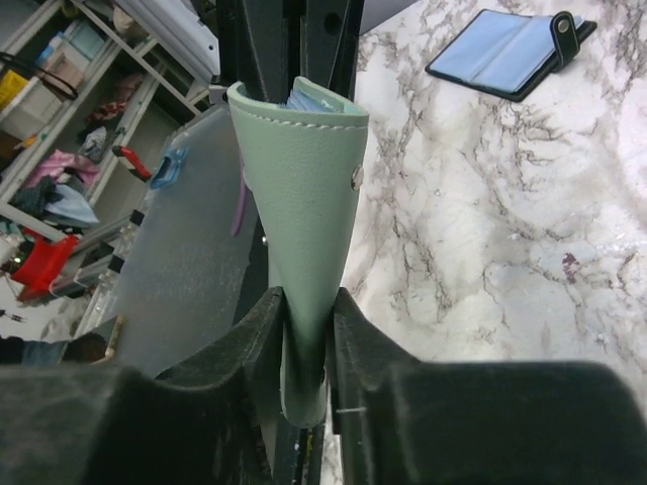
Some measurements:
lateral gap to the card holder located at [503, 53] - 20.2 cm right
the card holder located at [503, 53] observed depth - 43.0 cm
